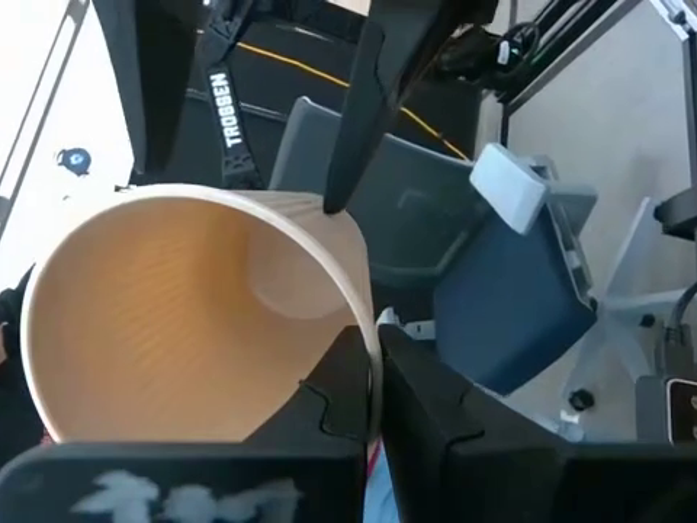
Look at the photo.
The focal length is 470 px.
* **farther target (point <353, 298>, point <612, 392>):** point <612, 392>
* **farther target (point <385, 404>, point <28, 241>):** point <28, 241>
* **farther target (point <288, 90>, point <224, 427>):** point <288, 90>
* **camera depth of point <375, 51>:** 5 inches
* **range point <28, 241> to point <385, 404>:** 105 inches
* **spatial distance point <224, 427> to point <375, 51>:** 5 inches
